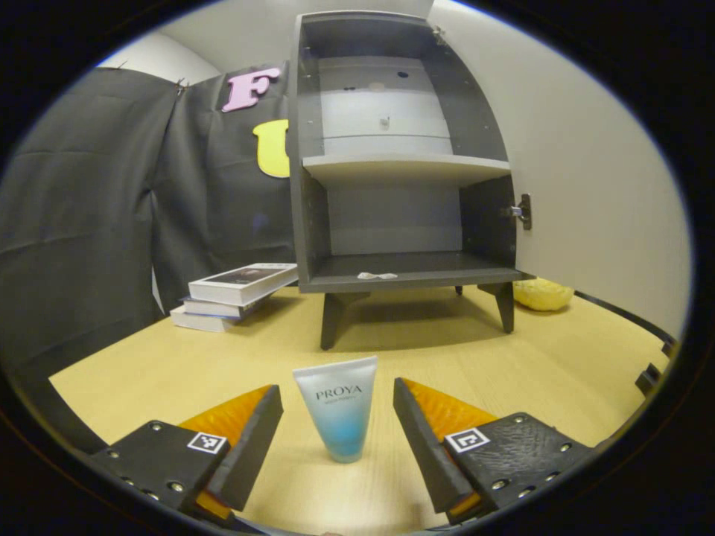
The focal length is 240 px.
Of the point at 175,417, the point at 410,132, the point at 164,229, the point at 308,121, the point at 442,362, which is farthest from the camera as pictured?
the point at 164,229

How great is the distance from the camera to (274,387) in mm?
129

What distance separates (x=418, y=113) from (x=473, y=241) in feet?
1.54

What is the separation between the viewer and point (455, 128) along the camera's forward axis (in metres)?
0.52

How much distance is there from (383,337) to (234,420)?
37.9cm

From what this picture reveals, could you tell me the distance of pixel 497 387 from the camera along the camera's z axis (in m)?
0.25

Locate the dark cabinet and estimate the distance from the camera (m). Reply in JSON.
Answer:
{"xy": [397, 157], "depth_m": 0.308}

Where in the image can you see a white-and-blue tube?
(337, 415)

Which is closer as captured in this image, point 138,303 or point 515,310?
point 515,310

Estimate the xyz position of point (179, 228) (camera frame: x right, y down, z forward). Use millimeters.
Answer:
(-786, -203, 825)

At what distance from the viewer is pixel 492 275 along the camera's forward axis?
0.34m

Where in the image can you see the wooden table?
[529,372]

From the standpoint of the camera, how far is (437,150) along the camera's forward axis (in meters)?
0.59

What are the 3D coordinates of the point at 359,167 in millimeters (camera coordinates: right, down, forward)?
(6, -183, 352)

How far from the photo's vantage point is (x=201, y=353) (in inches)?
14.37

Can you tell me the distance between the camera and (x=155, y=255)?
789mm

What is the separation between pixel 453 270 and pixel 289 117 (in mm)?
402

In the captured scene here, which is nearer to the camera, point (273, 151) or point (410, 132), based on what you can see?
point (410, 132)

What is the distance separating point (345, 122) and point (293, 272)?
528 mm

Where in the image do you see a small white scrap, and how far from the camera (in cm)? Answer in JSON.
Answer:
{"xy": [370, 276], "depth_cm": 37.6}

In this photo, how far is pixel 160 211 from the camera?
2.577 feet
